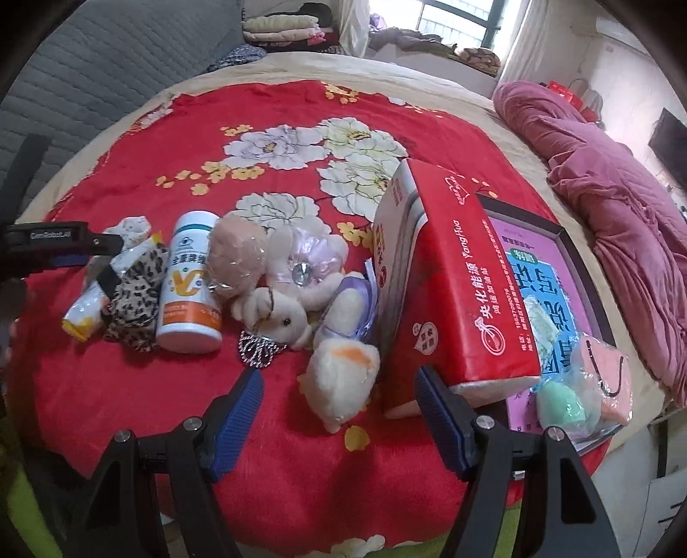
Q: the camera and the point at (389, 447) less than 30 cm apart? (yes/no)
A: yes
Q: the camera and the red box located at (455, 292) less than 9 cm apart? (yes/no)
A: no
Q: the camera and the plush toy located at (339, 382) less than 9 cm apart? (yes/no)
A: no
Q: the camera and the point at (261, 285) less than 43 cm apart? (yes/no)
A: yes
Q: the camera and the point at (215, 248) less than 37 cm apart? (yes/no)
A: yes
